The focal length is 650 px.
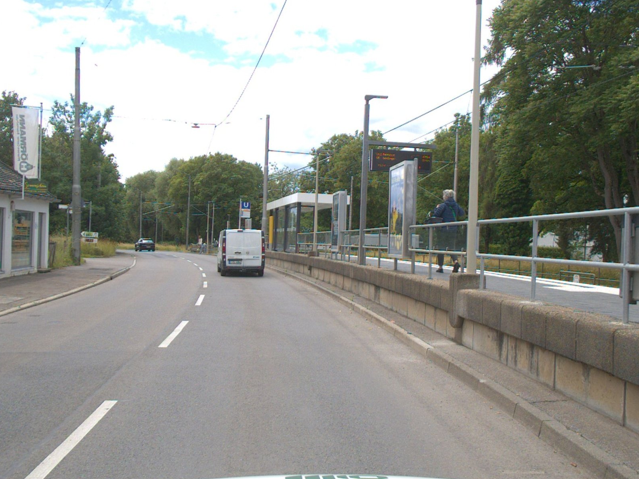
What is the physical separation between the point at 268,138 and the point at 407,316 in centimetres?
3236

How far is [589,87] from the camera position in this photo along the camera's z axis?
27214 mm

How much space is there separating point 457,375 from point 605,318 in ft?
6.66

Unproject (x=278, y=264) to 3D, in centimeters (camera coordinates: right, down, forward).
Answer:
(-225, 131, 3539)

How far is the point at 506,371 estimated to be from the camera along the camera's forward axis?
707 centimetres

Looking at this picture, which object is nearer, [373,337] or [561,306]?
[561,306]

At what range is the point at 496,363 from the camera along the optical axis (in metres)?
7.55

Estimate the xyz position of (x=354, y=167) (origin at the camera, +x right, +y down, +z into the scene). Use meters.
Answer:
(3.67, -7.28, 68.41)

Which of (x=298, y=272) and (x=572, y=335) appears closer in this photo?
(x=572, y=335)

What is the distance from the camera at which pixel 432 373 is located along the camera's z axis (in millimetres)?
7816

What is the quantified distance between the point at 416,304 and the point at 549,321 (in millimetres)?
5528

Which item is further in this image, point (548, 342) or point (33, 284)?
point (33, 284)

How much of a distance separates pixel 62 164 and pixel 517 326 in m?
51.7

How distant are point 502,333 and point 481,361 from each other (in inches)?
16.1

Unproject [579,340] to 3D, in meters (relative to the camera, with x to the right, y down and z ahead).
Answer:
(2.25, 0.84, 5.68)

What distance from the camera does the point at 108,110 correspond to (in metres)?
53.6

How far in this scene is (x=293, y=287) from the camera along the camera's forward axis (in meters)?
22.0

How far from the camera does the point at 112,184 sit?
57105mm

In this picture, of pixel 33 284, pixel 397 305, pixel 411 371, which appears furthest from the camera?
pixel 33 284

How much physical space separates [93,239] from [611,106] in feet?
115

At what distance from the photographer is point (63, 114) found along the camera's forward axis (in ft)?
174

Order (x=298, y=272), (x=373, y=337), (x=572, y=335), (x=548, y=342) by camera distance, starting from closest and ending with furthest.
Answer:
(x=572, y=335), (x=548, y=342), (x=373, y=337), (x=298, y=272)

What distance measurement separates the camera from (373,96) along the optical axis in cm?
1740
